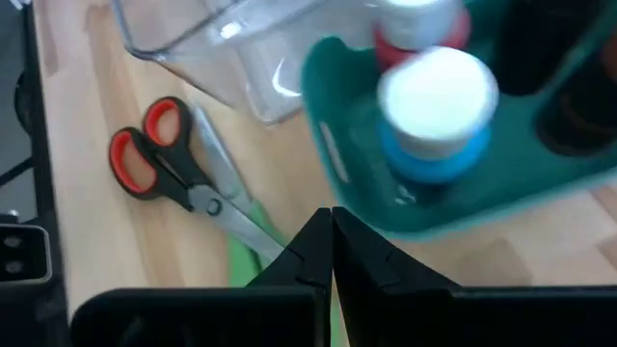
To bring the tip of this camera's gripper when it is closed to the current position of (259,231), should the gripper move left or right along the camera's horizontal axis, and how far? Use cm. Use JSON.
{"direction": "left", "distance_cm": 3.8}

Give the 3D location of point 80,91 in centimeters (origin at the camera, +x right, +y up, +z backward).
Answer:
(-20.6, 7.3, -28.4)

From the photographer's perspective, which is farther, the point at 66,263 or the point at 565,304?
the point at 66,263

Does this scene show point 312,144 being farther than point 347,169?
Yes

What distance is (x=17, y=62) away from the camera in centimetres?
32.5

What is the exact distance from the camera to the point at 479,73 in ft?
0.356

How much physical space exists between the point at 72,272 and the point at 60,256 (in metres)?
0.017

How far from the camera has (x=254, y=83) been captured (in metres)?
0.227

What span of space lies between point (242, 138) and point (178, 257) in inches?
3.56

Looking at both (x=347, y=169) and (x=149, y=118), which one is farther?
(x=149, y=118)

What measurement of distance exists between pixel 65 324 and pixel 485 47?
0.326 m

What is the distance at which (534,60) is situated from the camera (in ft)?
0.493

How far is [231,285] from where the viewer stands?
0.601 ft

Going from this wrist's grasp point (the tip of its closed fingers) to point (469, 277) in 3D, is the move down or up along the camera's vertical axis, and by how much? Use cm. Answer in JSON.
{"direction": "down", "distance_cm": 3.4}

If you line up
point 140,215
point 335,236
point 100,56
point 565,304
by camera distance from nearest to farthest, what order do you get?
point 565,304, point 335,236, point 140,215, point 100,56

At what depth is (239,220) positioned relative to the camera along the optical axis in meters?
0.189

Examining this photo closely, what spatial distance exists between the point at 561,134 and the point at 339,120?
0.111 meters

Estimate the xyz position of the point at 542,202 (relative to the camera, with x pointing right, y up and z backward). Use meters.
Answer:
(0.117, -0.016, -0.154)

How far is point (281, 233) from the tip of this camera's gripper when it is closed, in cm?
8.8

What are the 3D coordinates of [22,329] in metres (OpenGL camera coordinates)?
(-0.201, -0.112, -0.221)

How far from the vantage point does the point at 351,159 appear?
185mm

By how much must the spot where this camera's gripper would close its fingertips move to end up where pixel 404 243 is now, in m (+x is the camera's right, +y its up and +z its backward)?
(0.042, -0.020, -0.060)

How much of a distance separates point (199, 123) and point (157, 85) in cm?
6.1

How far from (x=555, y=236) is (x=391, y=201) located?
7.8cm

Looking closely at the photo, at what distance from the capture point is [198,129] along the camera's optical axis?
23.1cm

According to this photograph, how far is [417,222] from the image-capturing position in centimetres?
16.8

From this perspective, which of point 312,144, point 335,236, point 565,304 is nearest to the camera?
point 565,304
